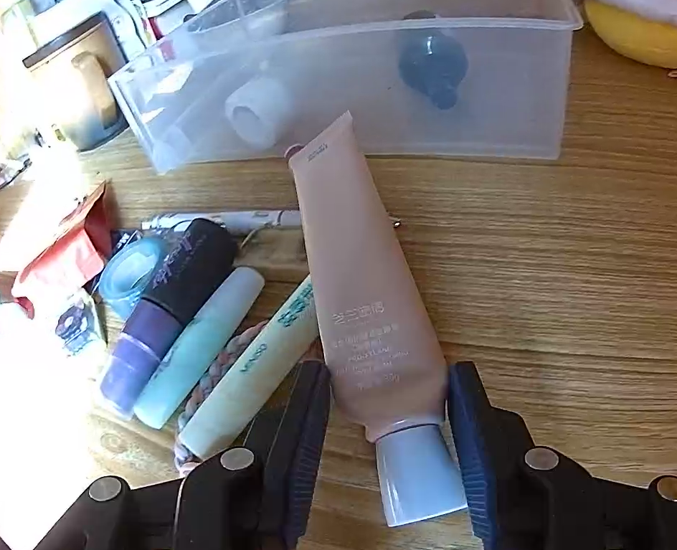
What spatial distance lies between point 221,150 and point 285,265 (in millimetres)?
120

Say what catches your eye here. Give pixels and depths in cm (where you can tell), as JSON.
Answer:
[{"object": "pink tube", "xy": [365, 279], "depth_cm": 13.2}, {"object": "clear bin", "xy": [349, 77]}, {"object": "desk", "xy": [642, 292], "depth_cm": 13.6}]

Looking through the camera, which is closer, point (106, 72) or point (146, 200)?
point (146, 200)

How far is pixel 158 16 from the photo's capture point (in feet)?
1.16

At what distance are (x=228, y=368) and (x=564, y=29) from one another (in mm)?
182

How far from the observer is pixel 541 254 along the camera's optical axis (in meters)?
0.16

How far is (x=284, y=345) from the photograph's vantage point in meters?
0.14

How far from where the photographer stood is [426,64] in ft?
0.58

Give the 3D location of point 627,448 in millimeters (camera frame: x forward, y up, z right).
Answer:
(104, -53, 84)

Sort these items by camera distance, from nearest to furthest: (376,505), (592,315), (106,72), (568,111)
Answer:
1. (376,505)
2. (592,315)
3. (568,111)
4. (106,72)

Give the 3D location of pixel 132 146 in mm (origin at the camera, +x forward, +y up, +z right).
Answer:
(340, 108, -179)

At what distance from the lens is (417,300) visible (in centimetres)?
12.8

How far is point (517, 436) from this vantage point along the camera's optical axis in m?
0.08

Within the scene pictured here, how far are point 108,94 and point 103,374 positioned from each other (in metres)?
0.26

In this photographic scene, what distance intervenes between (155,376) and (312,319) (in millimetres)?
63

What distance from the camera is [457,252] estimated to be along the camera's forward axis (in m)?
0.17

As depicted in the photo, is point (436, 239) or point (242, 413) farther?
point (436, 239)

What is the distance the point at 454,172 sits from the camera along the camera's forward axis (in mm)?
207
